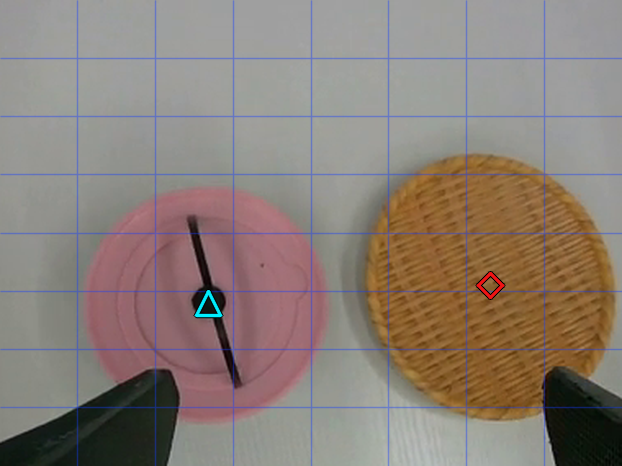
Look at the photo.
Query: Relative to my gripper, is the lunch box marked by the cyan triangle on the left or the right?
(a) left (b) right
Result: a
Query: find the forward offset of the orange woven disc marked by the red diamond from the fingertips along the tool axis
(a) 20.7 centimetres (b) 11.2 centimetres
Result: a
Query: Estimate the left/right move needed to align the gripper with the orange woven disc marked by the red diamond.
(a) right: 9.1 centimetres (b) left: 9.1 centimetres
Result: a
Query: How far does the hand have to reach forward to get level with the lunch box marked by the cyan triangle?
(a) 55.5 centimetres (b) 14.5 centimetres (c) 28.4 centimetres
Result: b
